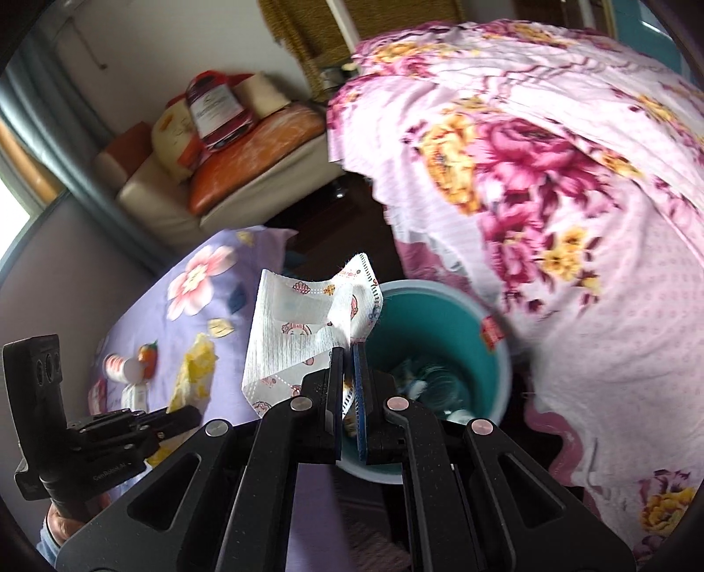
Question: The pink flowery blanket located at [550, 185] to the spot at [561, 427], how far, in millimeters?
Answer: The estimated distance from the spot at [561, 427] to the pink flowery blanket located at [550, 185] is 392 millimeters.

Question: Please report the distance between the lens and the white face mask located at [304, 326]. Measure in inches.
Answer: Looking through the camera, the white face mask located at [304, 326] is about 5.5 inches away.

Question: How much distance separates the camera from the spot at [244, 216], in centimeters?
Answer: The distance from the camera to the spot at [244, 216] is 102.6 centimeters.

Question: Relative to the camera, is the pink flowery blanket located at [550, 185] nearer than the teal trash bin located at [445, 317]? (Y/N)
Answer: Y

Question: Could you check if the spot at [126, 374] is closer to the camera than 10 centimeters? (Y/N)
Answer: N

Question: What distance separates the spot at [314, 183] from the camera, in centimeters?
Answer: The spot at [314, 183] sits 107.5 centimeters from the camera.

